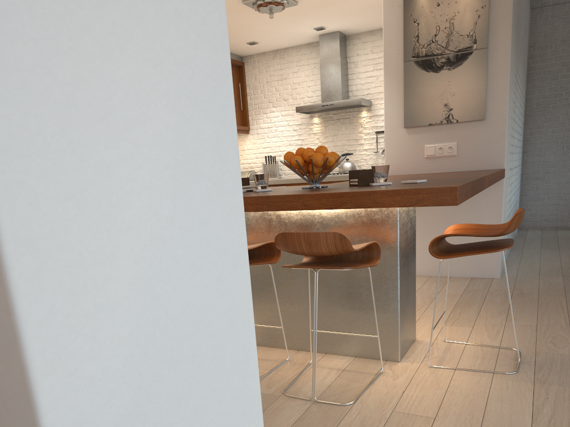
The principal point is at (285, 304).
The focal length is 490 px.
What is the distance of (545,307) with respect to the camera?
131 inches

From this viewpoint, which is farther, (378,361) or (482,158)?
(482,158)

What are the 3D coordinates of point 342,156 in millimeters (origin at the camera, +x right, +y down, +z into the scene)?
(808, -2090, 6874)

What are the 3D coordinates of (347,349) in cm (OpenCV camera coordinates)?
(35, 26, 270)

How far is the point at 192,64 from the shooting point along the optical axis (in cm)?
70

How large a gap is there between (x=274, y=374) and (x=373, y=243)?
845 mm

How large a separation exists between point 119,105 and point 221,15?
11.3 inches

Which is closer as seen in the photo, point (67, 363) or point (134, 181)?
point (67, 363)

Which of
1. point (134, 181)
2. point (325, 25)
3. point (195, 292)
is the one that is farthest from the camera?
point (325, 25)

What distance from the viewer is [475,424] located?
1.92 meters

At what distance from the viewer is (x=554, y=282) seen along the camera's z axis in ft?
12.9

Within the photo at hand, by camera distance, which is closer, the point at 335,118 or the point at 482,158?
the point at 482,158

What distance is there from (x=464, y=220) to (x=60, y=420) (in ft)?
13.7

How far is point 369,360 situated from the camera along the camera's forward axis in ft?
8.62

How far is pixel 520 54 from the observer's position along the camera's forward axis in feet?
15.8

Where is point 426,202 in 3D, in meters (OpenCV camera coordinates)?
(0.56, -0.40, 1.91)

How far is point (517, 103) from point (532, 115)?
1919 mm

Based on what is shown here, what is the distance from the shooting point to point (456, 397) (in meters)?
2.15

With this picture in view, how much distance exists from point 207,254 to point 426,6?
408 cm

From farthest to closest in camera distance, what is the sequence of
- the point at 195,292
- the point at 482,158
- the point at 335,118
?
the point at 335,118 → the point at 482,158 → the point at 195,292

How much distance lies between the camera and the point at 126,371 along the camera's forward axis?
624 mm

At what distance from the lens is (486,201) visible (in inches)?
161

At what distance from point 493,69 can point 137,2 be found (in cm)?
398
